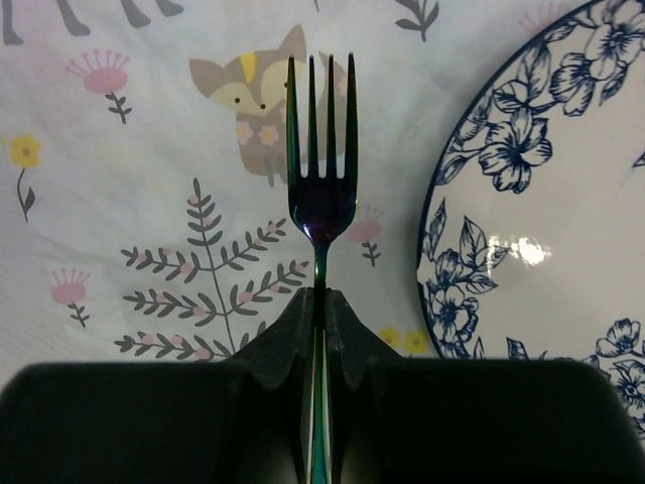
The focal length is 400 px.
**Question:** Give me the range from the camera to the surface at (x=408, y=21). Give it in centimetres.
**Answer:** 16.6 centimetres

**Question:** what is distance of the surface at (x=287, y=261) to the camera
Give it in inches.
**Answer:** 7.4 inches

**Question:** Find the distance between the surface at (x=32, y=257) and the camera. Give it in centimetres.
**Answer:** 18.0 centimetres

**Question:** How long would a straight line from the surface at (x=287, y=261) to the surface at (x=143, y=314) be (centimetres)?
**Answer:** 7.5 centimetres

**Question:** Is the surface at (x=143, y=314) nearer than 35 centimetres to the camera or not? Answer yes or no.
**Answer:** Yes

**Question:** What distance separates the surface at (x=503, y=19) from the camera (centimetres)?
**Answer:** 16.8 centimetres

